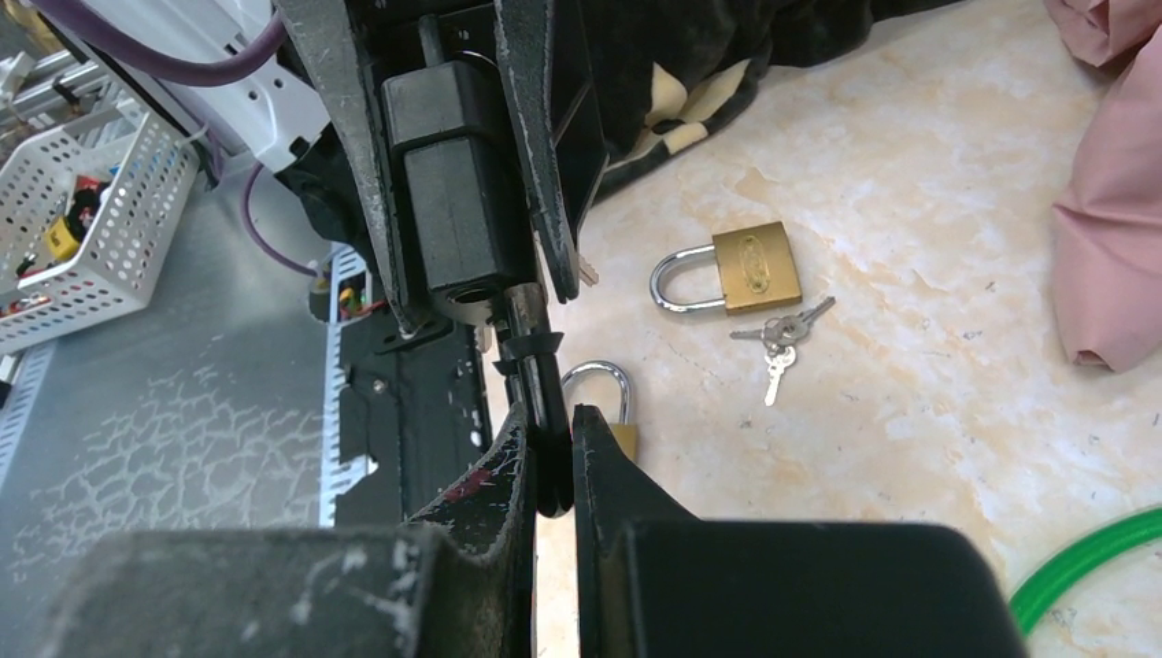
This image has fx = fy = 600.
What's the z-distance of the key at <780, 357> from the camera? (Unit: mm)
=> 381 mm
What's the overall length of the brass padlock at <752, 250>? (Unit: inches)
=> 3.9 in
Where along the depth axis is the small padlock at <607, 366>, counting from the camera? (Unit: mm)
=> 412 mm
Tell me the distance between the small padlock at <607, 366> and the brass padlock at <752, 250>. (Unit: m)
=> 0.130 m
